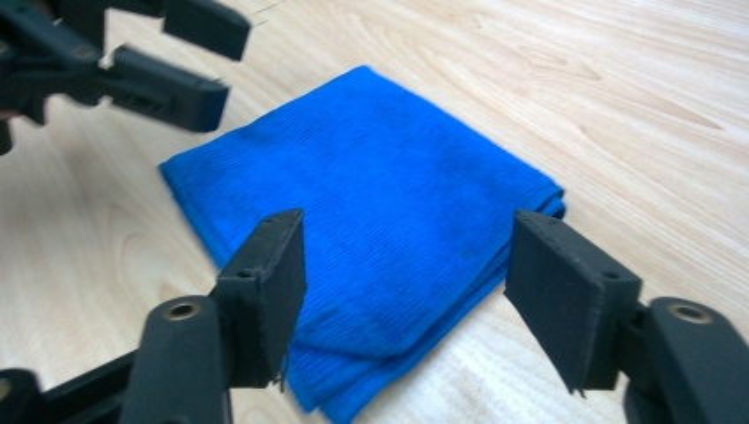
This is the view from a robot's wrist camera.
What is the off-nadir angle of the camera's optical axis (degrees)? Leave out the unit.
36
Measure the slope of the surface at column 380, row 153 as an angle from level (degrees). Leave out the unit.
6
